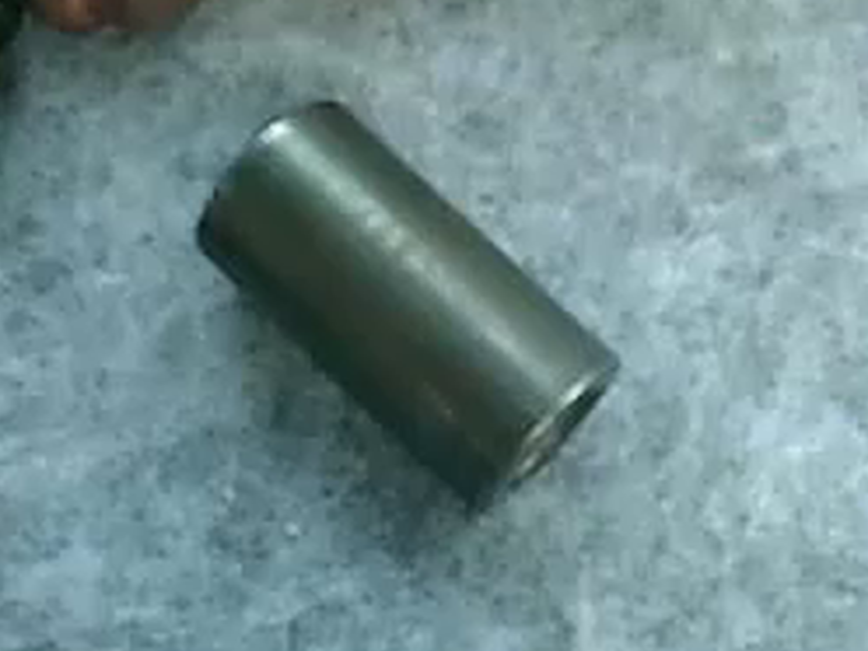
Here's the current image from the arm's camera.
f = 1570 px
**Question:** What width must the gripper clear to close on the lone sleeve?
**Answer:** Roughly 1.7 cm.

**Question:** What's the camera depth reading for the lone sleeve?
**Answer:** Its depth is about 12.7 cm.

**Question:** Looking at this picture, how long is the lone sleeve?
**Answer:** It measures roughly 3.5 cm.

